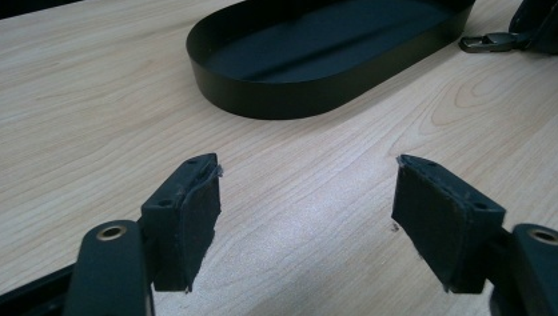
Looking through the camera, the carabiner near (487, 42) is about 256 mm away.
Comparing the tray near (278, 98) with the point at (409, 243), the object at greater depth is the tray near (278, 98).
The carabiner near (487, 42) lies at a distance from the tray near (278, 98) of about 208 mm.
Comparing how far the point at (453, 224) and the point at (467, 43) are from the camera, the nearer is the point at (453, 224).
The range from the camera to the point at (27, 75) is 264 mm.
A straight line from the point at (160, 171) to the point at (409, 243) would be 145 mm long.
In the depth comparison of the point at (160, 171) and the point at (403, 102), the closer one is the point at (160, 171).
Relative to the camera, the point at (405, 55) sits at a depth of 230 mm.
